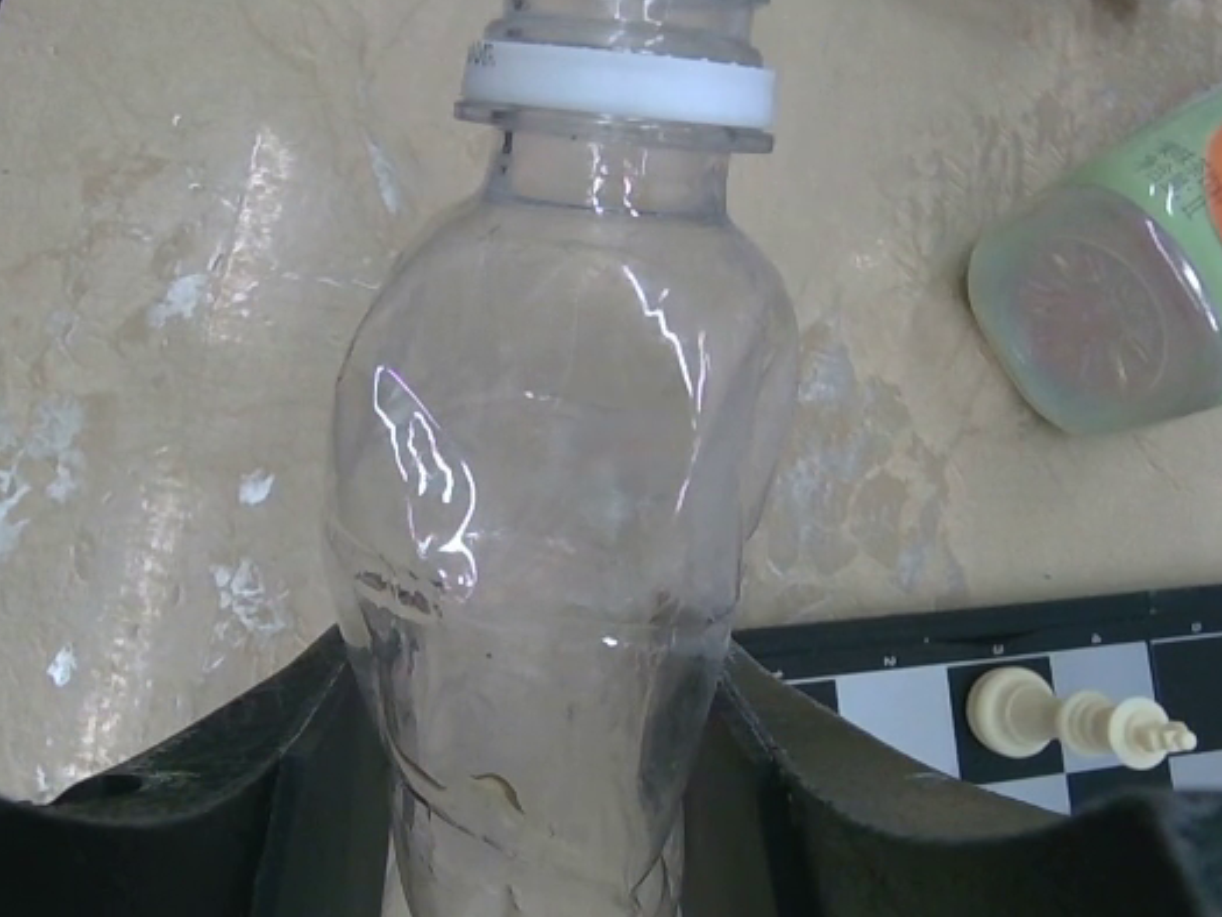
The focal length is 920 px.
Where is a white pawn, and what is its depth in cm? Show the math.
Location: (1016, 713)
Endpoints: (968, 701), (1178, 751)
Size in the image = sqrt((1178 - 968)^2 + (751 - 701)^2) = 216 px
Real size ≈ 5.9 cm
Distance = focal length * real size / size in the image = 920 * 5.9 / 216 = 25.1 cm
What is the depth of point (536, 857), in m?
0.09
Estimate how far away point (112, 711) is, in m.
0.25
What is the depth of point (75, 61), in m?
0.26
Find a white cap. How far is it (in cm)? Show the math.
Location: (534, 75)
Endpoints: (466, 69), (774, 99)
Size in the image = sqrt((774 - 466)^2 + (99 - 69)^2) = 309 px
Real size ≈ 2.8 cm
Distance = focal length * real size / size in the image = 920 * 2.8 / 309 = 8.3 cm
